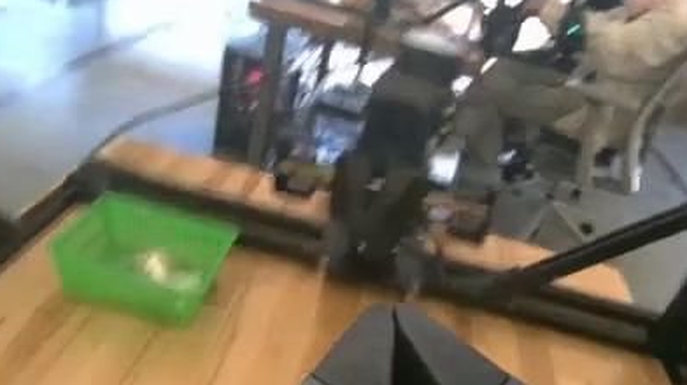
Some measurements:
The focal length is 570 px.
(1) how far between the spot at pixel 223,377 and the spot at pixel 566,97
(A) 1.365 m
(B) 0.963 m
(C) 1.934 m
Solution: (C) 1.934 m
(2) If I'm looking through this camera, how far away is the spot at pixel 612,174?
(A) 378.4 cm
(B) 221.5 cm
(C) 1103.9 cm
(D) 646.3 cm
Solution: (B) 221.5 cm
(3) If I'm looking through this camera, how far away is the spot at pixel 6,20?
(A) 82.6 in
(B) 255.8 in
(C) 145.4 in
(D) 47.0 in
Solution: (C) 145.4 in
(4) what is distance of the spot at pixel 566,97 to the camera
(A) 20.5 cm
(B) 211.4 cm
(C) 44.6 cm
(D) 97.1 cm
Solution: (B) 211.4 cm
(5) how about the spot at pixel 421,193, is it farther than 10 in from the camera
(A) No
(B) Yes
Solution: (B) Yes
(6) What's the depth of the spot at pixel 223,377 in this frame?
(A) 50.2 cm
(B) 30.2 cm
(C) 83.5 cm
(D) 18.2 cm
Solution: (A) 50.2 cm
